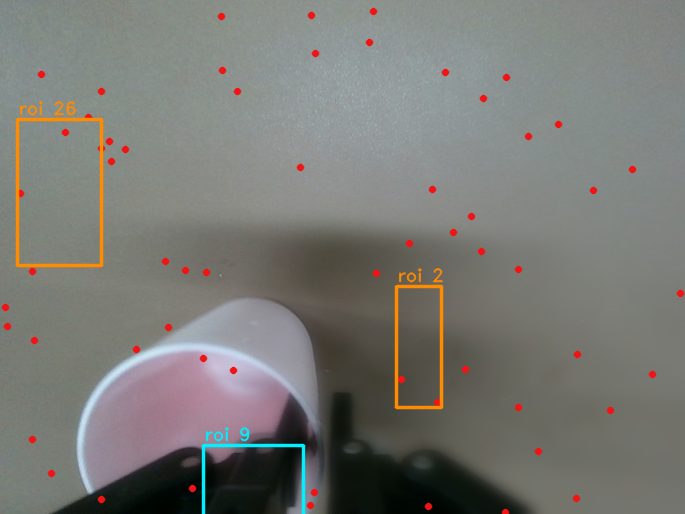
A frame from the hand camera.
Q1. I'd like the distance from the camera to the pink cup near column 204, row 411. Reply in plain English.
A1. It's roughly 19.3 cm from the lens.

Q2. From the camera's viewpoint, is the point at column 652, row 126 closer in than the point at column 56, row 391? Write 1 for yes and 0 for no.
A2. 1

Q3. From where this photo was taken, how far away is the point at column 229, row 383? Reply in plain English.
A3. 21.1 cm, roughly.

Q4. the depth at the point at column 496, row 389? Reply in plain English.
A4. 21.0 cm.

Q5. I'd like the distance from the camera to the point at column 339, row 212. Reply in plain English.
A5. Looks like 19.5 cm.

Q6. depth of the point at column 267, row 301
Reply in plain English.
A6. I'd say 20.5 cm.

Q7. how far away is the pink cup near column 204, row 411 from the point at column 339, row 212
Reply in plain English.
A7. 11.2 cm

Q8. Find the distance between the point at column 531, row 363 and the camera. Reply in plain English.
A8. About 20.7 cm from the camera.

